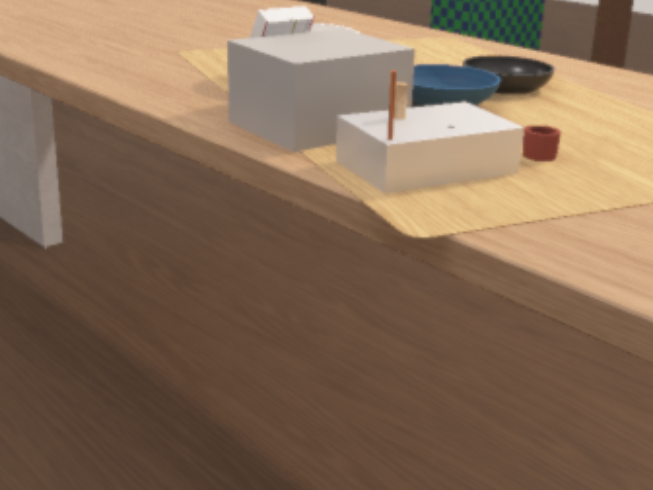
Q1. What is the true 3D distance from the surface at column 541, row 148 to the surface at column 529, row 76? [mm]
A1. 217 mm.

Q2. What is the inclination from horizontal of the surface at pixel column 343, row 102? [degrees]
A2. 90°.

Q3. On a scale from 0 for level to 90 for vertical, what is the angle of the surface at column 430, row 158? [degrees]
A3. 90°.

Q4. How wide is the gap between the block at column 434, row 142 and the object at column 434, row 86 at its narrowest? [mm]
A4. 84 mm.

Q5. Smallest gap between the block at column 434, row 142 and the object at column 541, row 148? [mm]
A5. 29 mm.

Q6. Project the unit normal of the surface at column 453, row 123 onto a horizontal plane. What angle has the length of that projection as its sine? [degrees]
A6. 0°.

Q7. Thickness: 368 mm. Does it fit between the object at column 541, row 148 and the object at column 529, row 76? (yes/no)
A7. No.

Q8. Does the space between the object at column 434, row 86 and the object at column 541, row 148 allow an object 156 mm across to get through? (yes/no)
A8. No.

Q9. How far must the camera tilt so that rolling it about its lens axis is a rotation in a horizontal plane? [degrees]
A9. 66°.

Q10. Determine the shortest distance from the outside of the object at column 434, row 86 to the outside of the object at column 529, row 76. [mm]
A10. 7 mm.

